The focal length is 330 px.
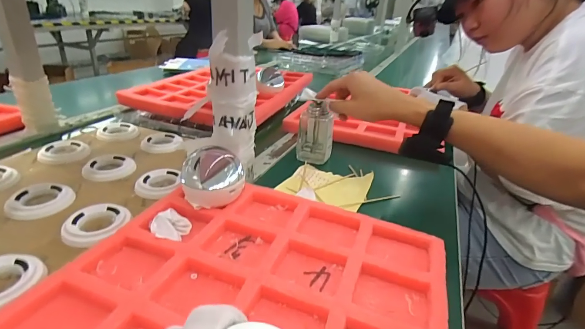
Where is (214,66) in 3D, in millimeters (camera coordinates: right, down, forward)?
(-97, -122, 411)

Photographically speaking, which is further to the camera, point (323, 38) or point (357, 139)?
point (323, 38)

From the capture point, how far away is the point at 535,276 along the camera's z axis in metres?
0.727

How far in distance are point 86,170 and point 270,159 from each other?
0.286 meters

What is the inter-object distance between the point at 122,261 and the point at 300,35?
238.2 centimetres

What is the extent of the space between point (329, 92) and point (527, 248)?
0.543 metres

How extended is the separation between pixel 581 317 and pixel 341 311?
1.284 metres

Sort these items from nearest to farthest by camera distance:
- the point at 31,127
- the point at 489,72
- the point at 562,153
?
1. the point at 562,153
2. the point at 31,127
3. the point at 489,72

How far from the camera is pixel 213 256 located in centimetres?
33.0

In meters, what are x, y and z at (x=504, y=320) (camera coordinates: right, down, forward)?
(0.759, 0.558, 1.184)

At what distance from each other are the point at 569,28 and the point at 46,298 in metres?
0.813

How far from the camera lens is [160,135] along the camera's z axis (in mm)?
614

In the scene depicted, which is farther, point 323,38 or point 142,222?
point 323,38

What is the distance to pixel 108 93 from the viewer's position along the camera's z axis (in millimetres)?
2377

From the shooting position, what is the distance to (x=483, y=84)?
84.7cm

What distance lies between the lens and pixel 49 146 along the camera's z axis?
541 millimetres

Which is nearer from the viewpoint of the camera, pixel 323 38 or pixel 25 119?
pixel 25 119

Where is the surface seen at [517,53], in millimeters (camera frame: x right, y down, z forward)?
(510, -252, 749)

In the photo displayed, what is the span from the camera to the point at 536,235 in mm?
696

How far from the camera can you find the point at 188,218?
1.301 feet

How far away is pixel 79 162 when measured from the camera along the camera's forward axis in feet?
1.725

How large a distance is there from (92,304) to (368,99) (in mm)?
414

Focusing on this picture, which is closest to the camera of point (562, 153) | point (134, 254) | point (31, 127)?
point (134, 254)
